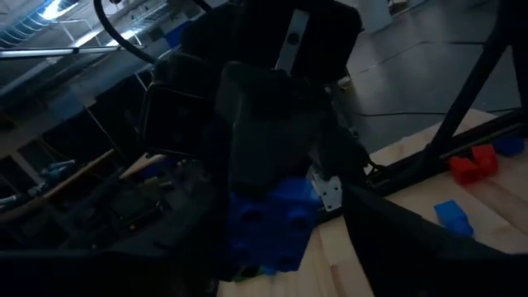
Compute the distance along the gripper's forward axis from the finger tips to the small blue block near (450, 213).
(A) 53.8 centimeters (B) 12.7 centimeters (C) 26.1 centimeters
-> C
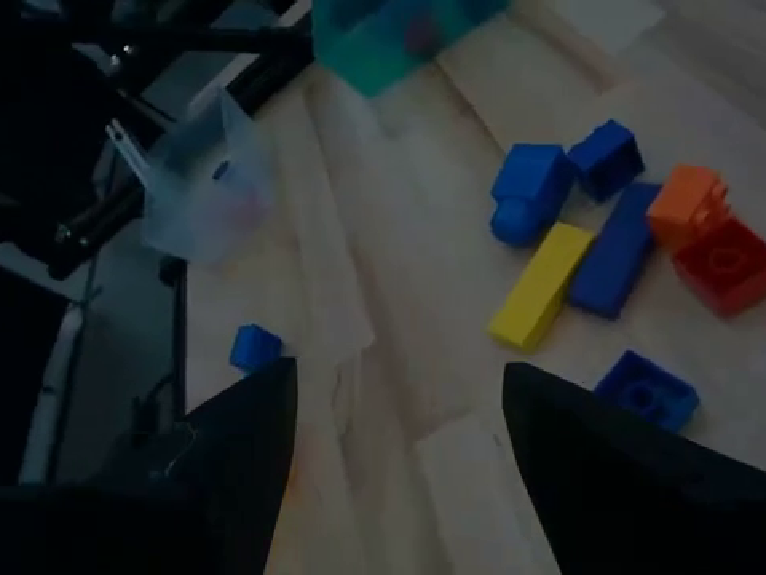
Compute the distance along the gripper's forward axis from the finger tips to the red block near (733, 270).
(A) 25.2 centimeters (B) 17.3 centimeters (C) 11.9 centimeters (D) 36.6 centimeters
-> C
